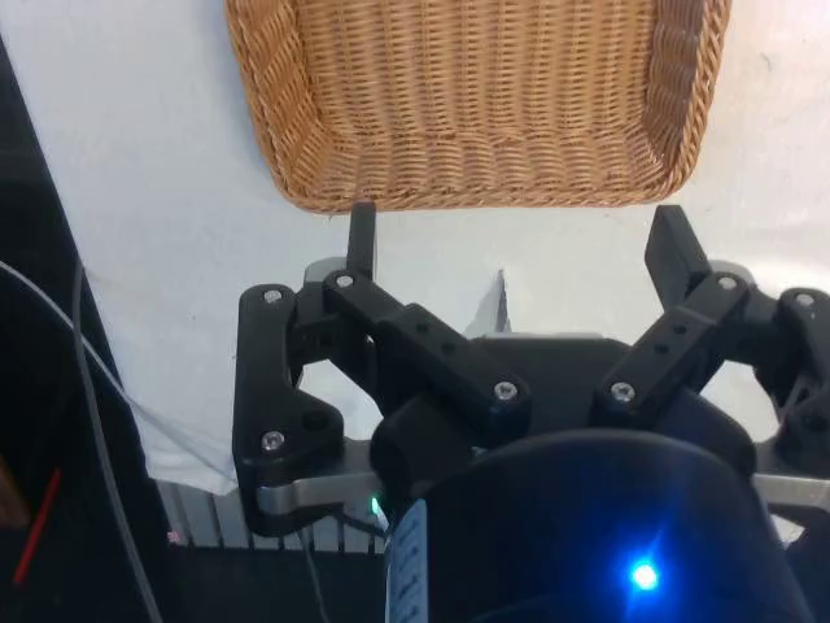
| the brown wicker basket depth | 23 inches |
